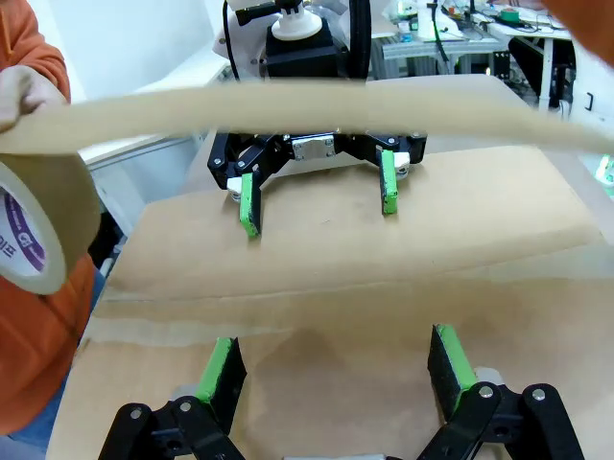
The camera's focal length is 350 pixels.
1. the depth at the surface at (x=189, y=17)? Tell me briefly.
Roughly 218.7 cm.
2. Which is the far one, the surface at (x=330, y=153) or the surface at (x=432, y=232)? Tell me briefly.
The surface at (x=330, y=153) is further away.
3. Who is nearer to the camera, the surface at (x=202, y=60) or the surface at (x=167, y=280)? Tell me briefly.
The surface at (x=167, y=280) is nearer the lens.
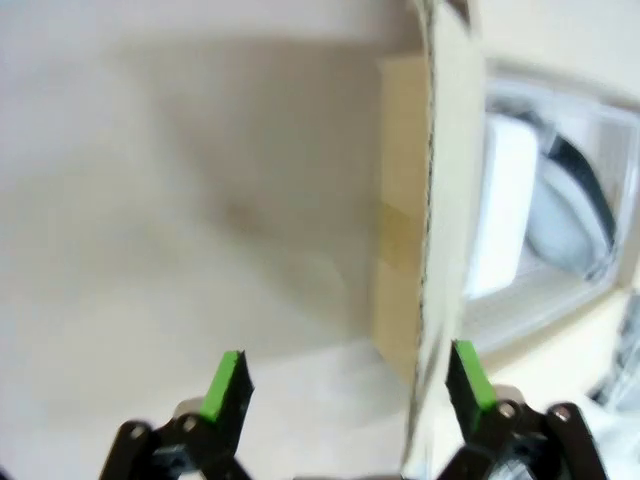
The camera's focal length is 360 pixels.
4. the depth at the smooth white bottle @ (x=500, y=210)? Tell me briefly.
Roughly 23.8 cm.
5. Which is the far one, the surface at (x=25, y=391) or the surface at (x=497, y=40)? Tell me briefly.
The surface at (x=25, y=391) is further away.
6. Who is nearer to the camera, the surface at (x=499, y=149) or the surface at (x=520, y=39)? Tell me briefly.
The surface at (x=520, y=39) is nearer the lens.
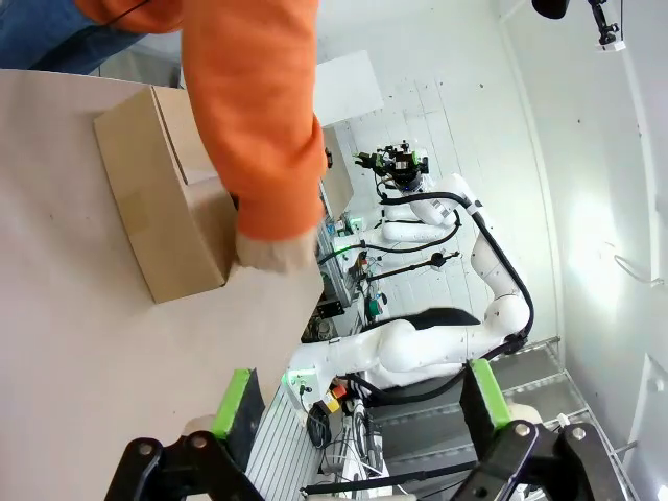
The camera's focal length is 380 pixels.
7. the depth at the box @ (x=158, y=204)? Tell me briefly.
Roughly 39.3 cm.
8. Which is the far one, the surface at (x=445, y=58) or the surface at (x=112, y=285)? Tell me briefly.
The surface at (x=445, y=58) is further away.
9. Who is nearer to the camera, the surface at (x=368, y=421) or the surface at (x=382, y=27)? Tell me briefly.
The surface at (x=368, y=421) is nearer the lens.
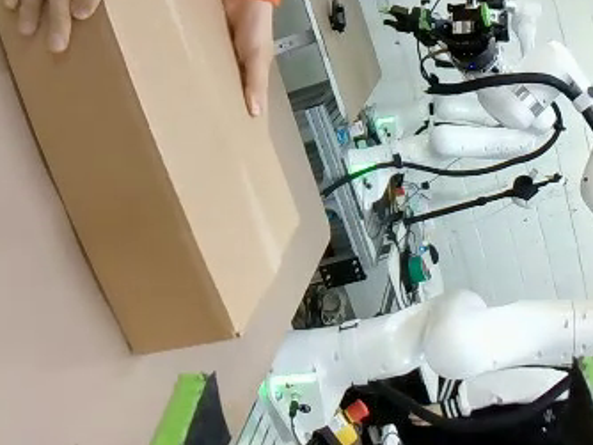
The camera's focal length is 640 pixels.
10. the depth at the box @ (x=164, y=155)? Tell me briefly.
Roughly 46.2 cm.
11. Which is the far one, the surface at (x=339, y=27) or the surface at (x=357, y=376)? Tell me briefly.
The surface at (x=339, y=27) is further away.
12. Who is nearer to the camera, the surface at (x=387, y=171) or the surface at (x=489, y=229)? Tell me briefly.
The surface at (x=387, y=171) is nearer the lens.
